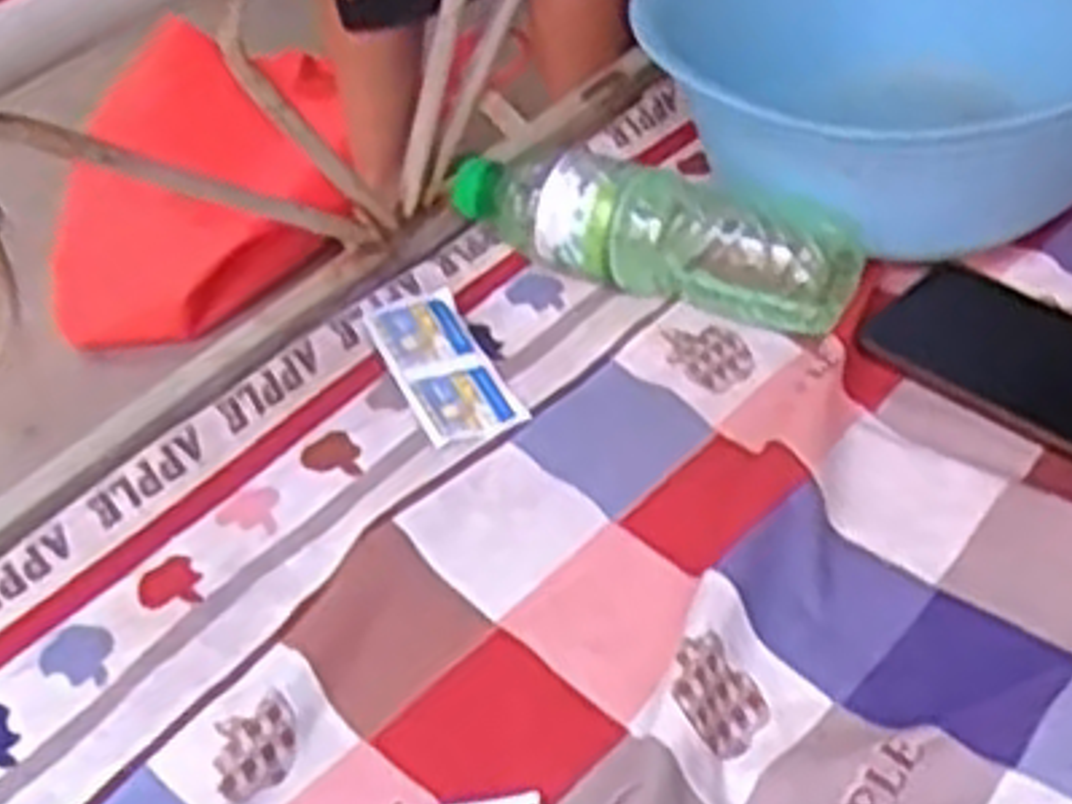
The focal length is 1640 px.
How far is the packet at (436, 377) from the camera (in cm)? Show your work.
Edges: (400, 297), (486, 439)
Physical size ≈ 8.1 cm
Apparent size = sqrt((486 - 400)^2 + (439 - 297)^2) = 166 px
Depth = focal length * physical size / apparent size = 1640 * 8.1 / 166 = 80.0 cm
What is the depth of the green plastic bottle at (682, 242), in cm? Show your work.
Edges: (448, 184), (859, 289)
Physical size ≈ 21.6 cm
Apparent size = sqrt((859 - 448)^2 + (289 - 184)^2) = 424 px
Depth = focal length * physical size / apparent size = 1640 * 21.6 / 424 = 83.5 cm
